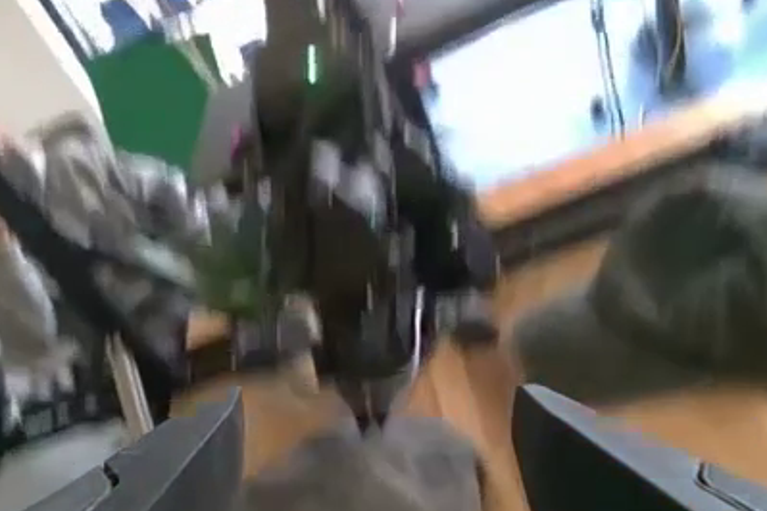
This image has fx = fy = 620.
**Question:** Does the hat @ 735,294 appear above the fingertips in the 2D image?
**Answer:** Yes.

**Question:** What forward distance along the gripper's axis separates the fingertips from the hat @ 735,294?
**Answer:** 32.1 centimetres.

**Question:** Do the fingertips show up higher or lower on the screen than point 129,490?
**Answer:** Higher.

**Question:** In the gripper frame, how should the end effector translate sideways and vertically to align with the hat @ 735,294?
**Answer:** 28.2 centimetres right and 9.4 centimetres down.

